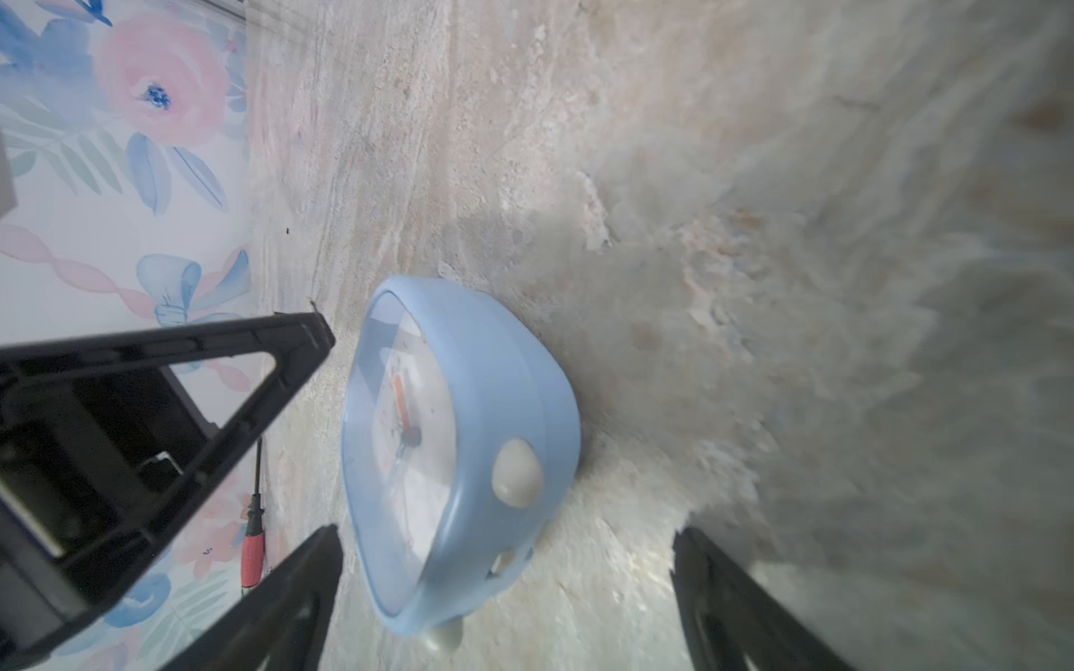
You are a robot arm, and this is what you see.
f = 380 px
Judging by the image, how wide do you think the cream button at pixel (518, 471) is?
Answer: Approx. 1.2 centimetres.
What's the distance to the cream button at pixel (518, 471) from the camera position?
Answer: Approx. 8.8 centimetres.
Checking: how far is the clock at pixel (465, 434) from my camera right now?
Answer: Approx. 8.7 centimetres.
